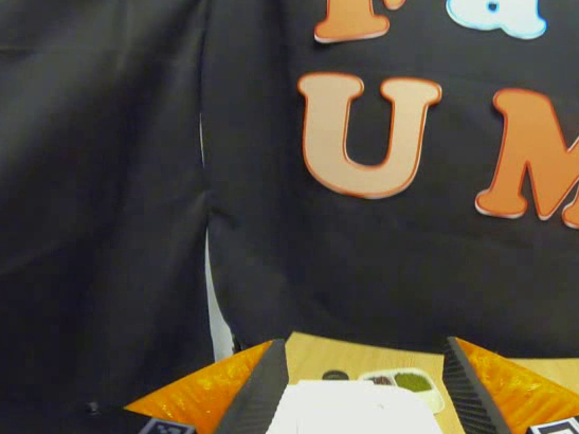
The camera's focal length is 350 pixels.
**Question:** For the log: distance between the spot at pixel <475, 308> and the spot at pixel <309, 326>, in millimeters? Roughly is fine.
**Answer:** 457 mm

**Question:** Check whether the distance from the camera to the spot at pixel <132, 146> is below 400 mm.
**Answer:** No

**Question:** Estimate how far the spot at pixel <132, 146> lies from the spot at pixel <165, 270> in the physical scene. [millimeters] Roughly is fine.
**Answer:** 359 mm

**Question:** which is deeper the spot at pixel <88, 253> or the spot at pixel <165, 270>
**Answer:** The spot at pixel <165, 270>

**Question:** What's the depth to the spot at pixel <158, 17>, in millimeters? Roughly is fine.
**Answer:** 623 mm

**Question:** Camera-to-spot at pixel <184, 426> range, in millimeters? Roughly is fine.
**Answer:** 79 mm

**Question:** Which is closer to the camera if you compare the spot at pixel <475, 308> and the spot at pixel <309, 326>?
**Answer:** The spot at pixel <475, 308>

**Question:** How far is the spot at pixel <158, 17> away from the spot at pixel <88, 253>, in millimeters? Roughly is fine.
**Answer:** 598 mm

